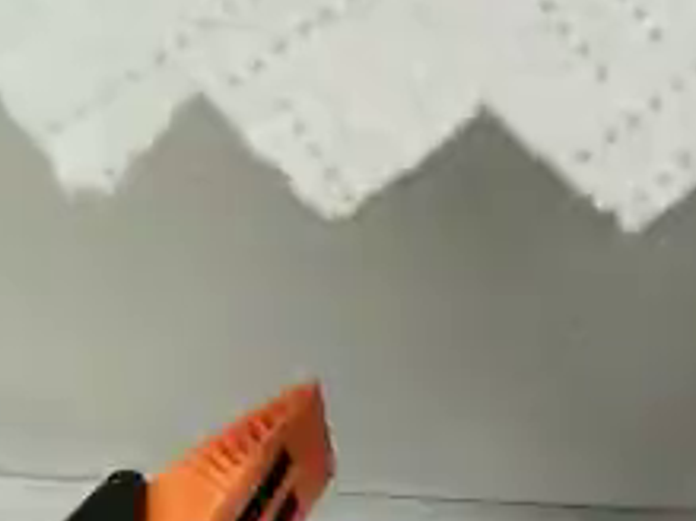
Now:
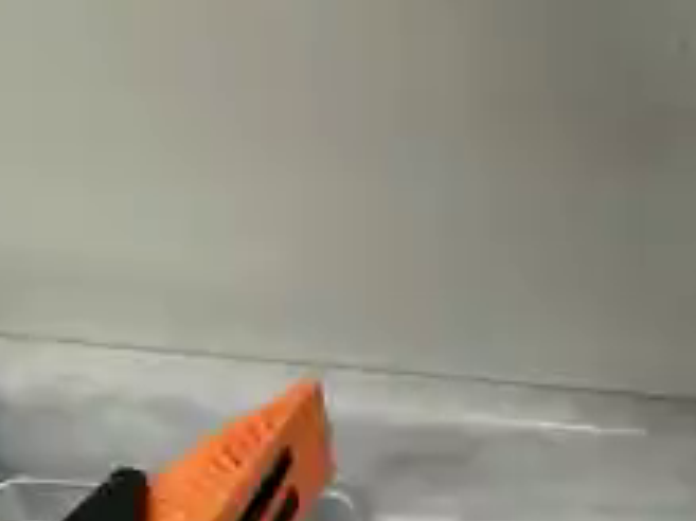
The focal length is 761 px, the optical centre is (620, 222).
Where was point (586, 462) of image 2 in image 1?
out of view
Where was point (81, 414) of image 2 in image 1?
out of view
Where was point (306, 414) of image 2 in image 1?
on the gripper
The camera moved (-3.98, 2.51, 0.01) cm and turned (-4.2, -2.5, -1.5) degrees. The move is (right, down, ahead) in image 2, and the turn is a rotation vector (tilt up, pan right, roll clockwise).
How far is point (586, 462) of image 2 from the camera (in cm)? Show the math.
Match in image 1: out of view, so can't triangulate
Depth by eye ≈ 41.9 cm
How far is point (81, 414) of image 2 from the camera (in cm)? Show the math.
Match in image 1: out of view, so can't triangulate
Depth by eye ≈ 42.3 cm
